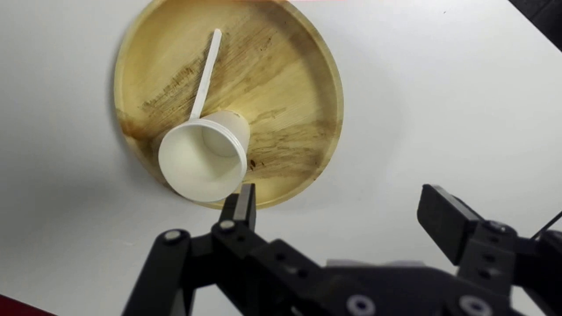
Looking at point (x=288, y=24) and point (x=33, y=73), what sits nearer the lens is point (x=288, y=24).
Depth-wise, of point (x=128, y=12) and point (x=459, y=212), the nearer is point (x=459, y=212).
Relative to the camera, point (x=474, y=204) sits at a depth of 46.8 centimetres.
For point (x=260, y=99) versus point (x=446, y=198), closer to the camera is point (x=446, y=198).
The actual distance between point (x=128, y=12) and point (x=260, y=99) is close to 17.3 centimetres.
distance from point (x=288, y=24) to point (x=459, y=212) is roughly 24.9 centimetres
